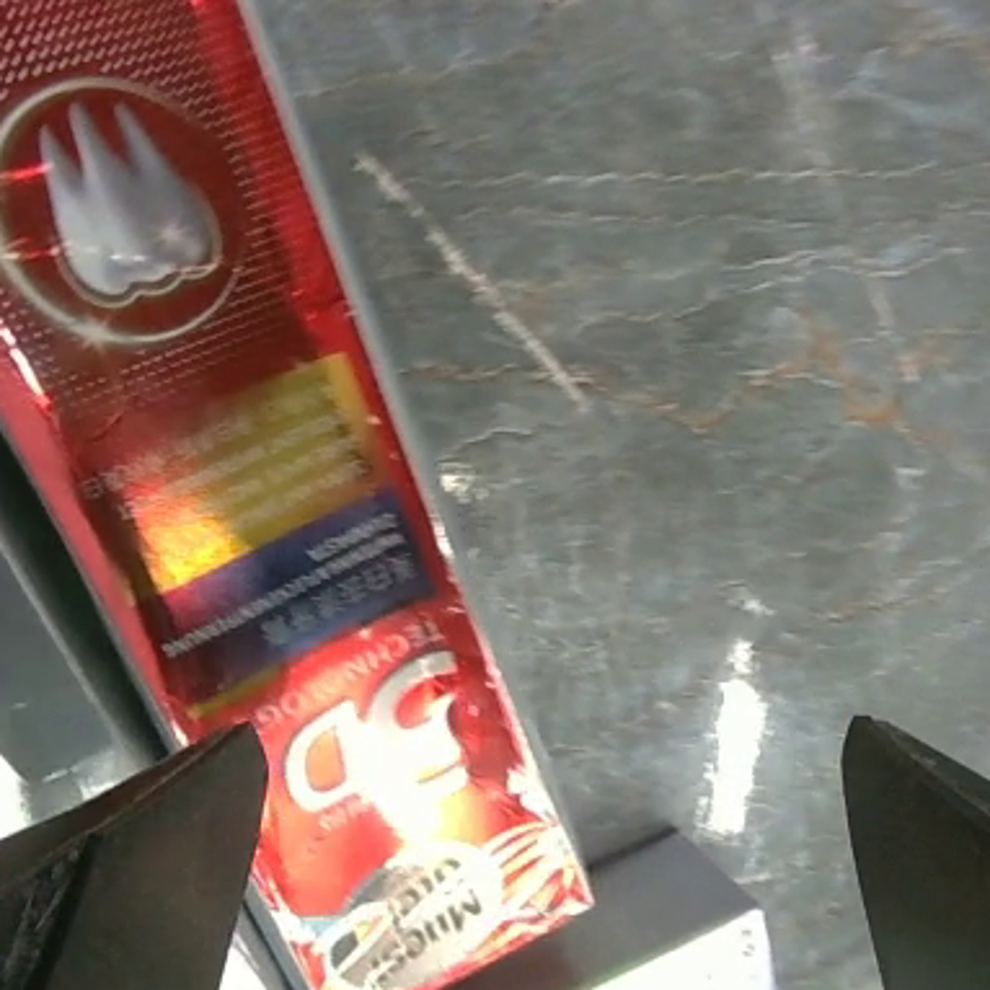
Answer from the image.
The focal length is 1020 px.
Prompt: Can you confirm the red carton at [78, 166] lies to the right of the end effector? Return a boolean.
Response: False

Prompt: From the tips of the fingers, how far forward along the approach axis is the red carton at [78, 166] in inches?
Response: Around 2.1 inches

